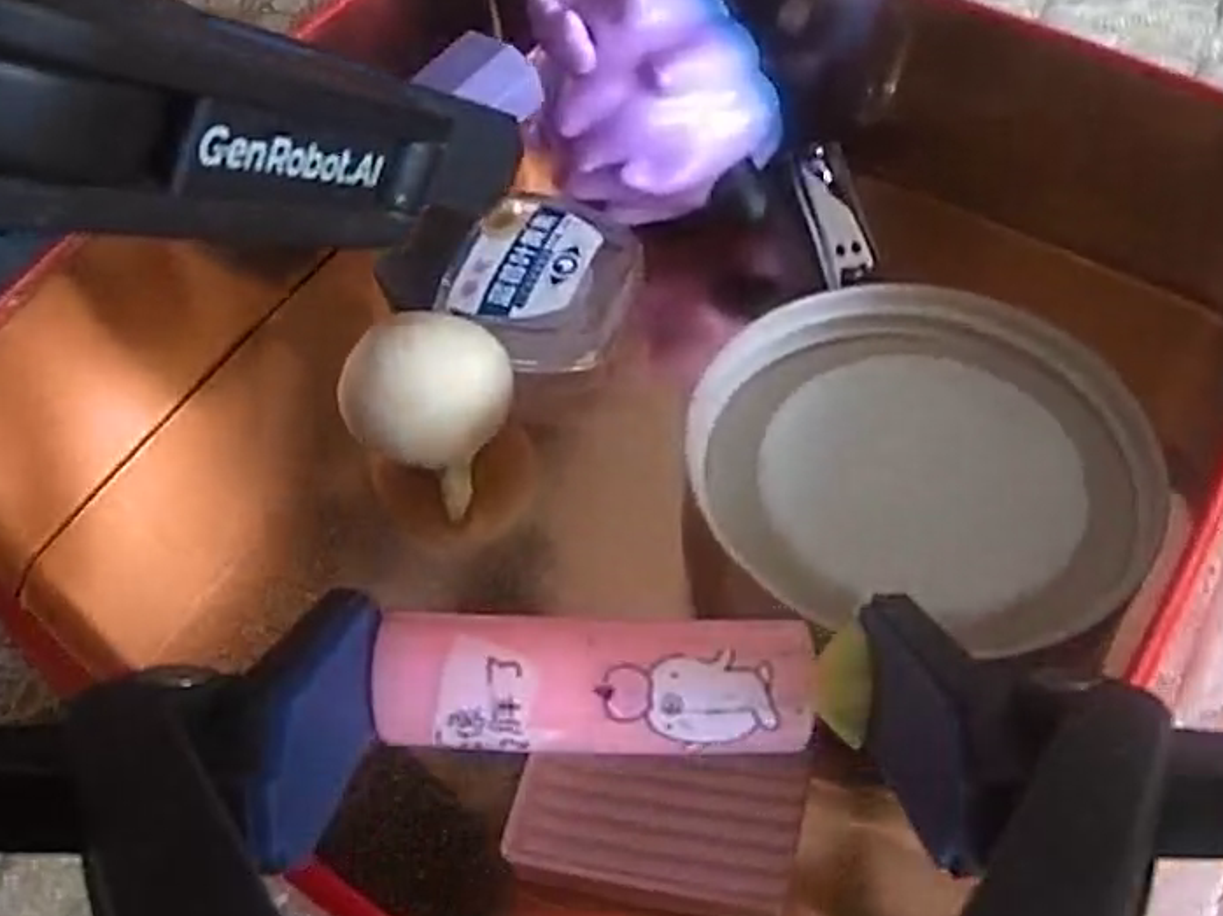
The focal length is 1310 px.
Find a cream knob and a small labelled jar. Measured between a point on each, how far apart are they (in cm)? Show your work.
Cream knob: at (423, 387), depth ≈ 22.5 cm
Small labelled jar: at (519, 270), depth ≈ 24.9 cm
Difference in the image plane ≈ 2.6 cm
Depth difference = 24.9 - 22.5 = 2.4 cm
Total distance = √(difference in the image plane² + depth difference²) = √(2.6² + 2.4²) = 3.5 cm
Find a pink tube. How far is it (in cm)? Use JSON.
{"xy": [594, 690], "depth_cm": 13.4}
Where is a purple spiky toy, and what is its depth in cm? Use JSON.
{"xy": [656, 104], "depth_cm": 23.9}
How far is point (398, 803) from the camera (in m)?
0.204
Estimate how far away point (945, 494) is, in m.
0.199
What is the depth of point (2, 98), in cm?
10.0
